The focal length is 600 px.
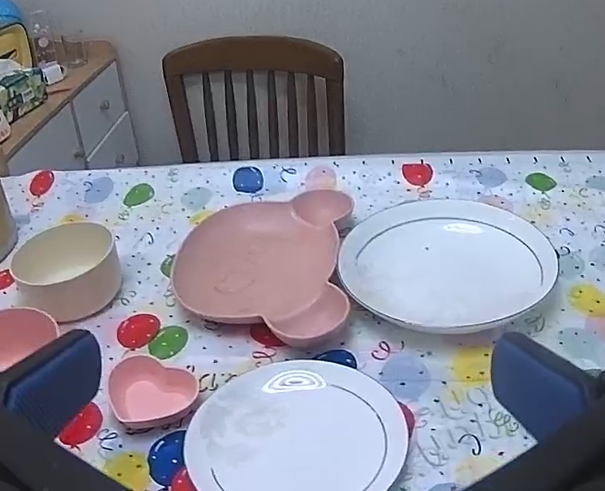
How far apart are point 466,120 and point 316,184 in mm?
830

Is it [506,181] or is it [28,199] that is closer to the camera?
[506,181]

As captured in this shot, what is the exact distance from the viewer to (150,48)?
4.505 feet

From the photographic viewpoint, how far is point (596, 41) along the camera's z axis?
1.304 metres

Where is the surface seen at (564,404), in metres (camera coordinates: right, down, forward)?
(0.047, 0.029, 0.099)

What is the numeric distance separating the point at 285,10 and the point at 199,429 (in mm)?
1116

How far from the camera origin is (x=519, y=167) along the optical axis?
2.416ft

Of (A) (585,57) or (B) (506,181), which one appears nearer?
(B) (506,181)

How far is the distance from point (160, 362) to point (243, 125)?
3.446ft

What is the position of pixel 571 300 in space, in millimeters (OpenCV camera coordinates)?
(246, 54, 516)

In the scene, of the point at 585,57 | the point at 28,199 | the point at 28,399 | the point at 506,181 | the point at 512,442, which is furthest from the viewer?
the point at 585,57

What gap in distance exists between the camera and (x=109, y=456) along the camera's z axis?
417mm

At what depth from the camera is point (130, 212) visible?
726mm

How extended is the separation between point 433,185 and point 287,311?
284mm

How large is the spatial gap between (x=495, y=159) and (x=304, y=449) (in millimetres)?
497

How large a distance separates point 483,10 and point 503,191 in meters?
0.790

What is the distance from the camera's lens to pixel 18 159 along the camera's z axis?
920 mm

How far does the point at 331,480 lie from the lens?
0.390m

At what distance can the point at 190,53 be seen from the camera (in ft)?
4.408

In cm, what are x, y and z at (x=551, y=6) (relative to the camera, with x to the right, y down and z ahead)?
(59.4, -55.9, 126.8)

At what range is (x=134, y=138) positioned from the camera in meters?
1.473

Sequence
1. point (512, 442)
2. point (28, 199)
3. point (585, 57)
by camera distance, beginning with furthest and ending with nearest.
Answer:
point (585, 57)
point (28, 199)
point (512, 442)

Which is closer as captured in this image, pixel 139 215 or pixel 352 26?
pixel 139 215
